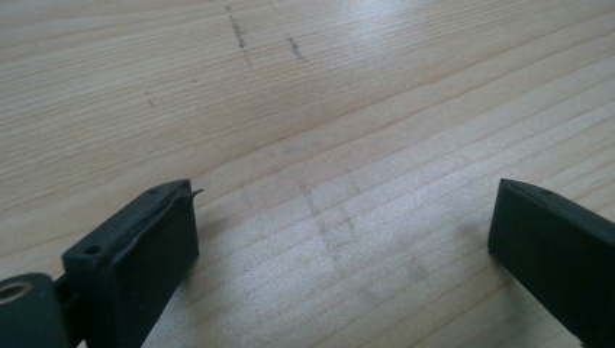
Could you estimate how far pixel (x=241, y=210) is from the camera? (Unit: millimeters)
104 mm.
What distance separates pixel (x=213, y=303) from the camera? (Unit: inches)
3.6 in.
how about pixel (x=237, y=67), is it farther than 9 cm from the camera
Yes.
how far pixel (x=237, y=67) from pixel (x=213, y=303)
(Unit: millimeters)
92 mm.
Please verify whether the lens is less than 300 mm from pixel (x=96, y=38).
Yes.
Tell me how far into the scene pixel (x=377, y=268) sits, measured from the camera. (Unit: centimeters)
9.6 cm.
